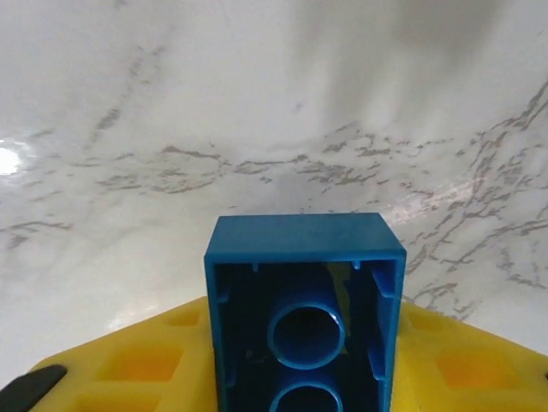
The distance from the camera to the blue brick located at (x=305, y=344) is 8.0 centimetres.
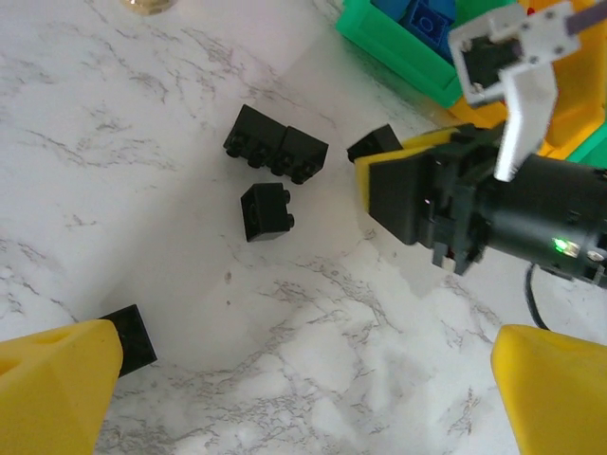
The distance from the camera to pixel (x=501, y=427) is 30.5 centimetres.
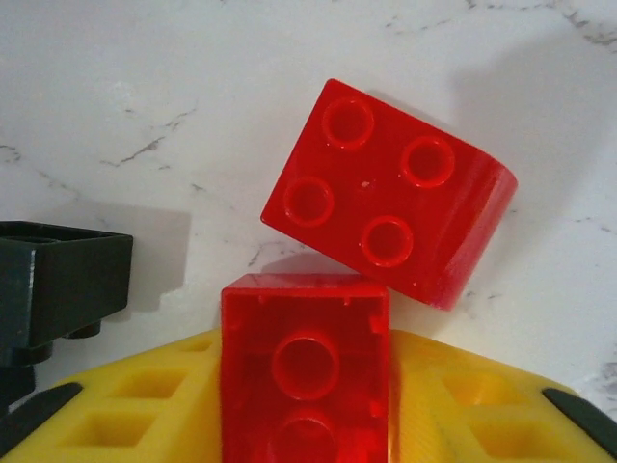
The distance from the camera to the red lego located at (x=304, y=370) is 7.0 centimetres.
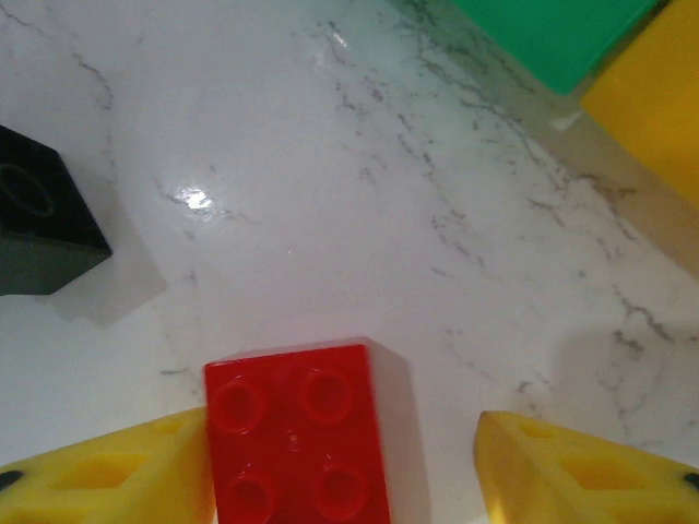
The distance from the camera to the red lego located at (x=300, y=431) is 8.0 centimetres.
